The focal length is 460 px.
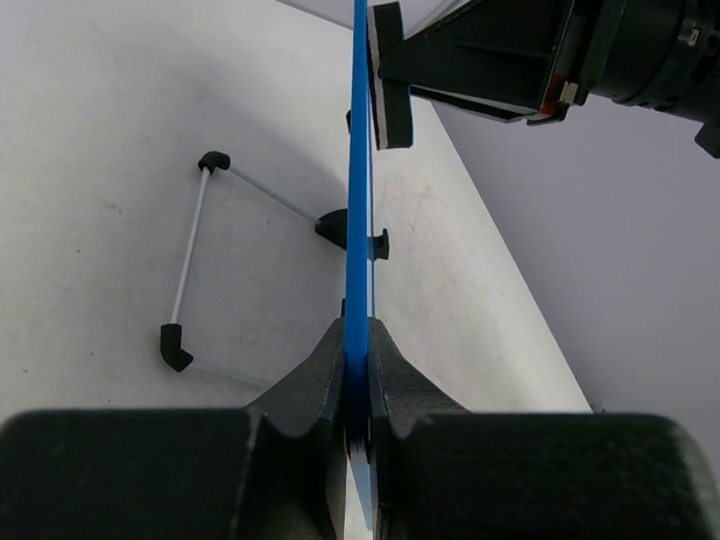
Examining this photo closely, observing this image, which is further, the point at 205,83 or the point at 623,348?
the point at 623,348

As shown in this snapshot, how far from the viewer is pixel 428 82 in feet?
0.752

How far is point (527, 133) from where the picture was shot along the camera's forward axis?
0.764 meters

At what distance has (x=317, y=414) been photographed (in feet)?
0.245

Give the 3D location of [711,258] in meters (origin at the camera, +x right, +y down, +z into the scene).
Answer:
(0.526, -0.018, 0.674)

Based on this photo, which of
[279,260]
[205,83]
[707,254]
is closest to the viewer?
[279,260]

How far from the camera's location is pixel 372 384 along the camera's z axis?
0.092 m

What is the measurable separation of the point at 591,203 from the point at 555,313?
0.649 feet

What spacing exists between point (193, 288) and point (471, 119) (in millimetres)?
672

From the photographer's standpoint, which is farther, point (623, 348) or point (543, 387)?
point (623, 348)

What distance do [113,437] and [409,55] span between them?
0.759 ft

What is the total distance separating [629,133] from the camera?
0.692 m

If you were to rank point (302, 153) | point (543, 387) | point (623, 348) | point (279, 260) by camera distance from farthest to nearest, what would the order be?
point (623, 348) → point (543, 387) → point (302, 153) → point (279, 260)

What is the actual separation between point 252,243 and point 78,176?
4.36 inches

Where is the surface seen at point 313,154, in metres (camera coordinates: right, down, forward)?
(-0.043, -0.107, 0.428)

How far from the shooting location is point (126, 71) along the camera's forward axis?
300 millimetres

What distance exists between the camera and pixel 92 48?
11.33 inches

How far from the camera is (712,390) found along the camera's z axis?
0.709 meters

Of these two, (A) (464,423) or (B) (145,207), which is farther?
(B) (145,207)

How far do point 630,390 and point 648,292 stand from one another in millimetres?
176

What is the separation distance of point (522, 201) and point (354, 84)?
26.65 inches

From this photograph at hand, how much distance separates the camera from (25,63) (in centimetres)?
24.9

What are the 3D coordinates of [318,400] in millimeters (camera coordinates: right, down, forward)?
(-7, 24, 82)
